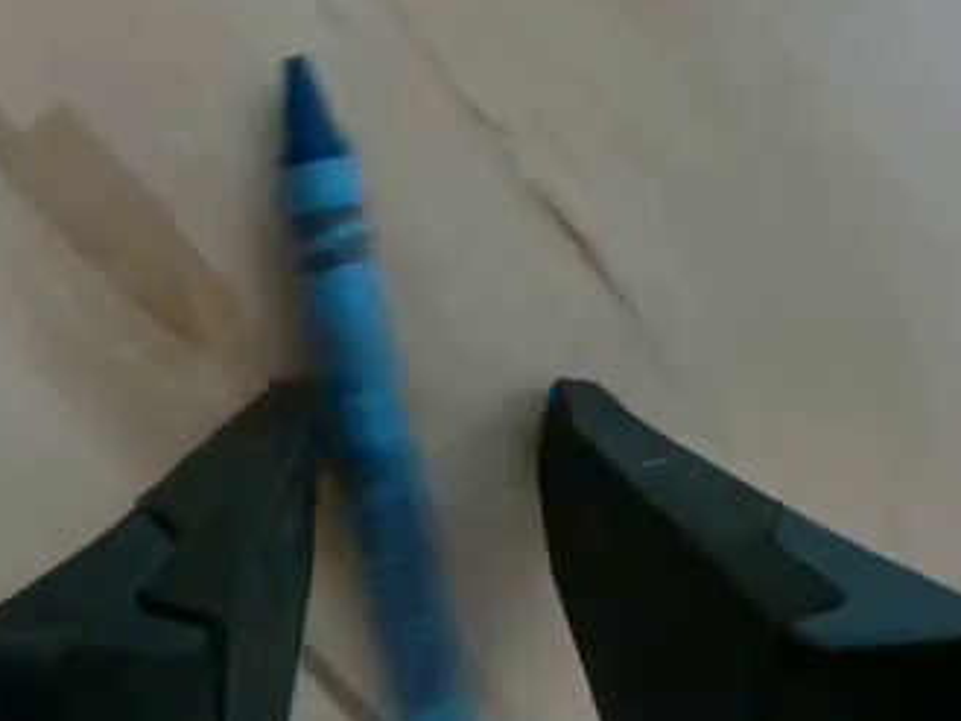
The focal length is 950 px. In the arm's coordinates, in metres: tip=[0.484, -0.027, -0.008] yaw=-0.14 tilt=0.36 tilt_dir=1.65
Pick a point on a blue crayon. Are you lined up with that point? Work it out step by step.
Blue crayon: pixel (346, 307)
Spot straight below the gripper: (445, 440)
Error right in the picture ≈ -0.010 m
Error up in the picture ≈ 0.015 m
Picture right, in the arm's axes = (cos(yaw), sin(yaw)) = (cos(-0.14), sin(-0.14)) = (0.990, -0.140)
Picture up, in the arm's axes = (-sin(yaw), cos(yaw)) = (0.140, 0.990)
Move = error right × picture right + error up × picture up = -0.010 × (0.990, -0.140) + 0.015 × (0.140, 0.990) = (-0.008, 0.016) m
Target = tip + move = (0.484, -0.027) + (-0.008, 0.016) = (0.476, -0.011) m
Length of the move = √((-0.008)² + 0.016²) = 0.018 m
Lined up (within 0.02 m)? 0.018 < 0.02, so yes
